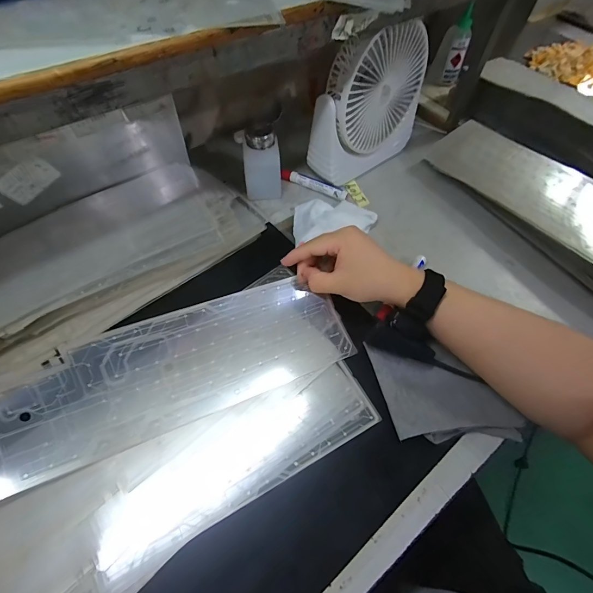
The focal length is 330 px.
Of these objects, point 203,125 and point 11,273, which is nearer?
point 11,273

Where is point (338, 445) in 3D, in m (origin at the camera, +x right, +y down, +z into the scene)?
(0.041, 0.147, 0.323)

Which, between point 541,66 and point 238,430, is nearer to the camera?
point 238,430

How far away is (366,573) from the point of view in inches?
10.75

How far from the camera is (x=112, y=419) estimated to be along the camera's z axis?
1.037ft

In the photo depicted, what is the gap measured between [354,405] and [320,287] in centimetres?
13.0

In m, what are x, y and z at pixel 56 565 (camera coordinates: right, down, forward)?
(-0.198, 0.222, 0.270)

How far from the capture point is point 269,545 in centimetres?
28.3

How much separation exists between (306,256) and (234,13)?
22.1cm

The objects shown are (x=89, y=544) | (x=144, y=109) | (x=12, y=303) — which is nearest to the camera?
(x=89, y=544)

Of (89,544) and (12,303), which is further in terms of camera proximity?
(12,303)

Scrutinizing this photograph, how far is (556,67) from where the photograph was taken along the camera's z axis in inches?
32.40

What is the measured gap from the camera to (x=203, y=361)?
346mm

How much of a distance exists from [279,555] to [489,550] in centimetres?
41.3

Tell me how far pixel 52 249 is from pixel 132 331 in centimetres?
18.6

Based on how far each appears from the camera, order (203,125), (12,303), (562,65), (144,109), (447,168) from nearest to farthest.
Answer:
(12,303)
(144,109)
(447,168)
(203,125)
(562,65)

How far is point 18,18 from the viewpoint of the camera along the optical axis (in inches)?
9.75

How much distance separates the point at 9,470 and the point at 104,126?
37.9 cm

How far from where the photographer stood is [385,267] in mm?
346

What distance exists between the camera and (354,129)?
0.465 m

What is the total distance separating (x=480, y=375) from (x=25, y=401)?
44.2cm

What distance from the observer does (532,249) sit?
47.2 centimetres

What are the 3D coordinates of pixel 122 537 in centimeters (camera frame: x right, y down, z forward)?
(-15.0, 20.7, 28.2)
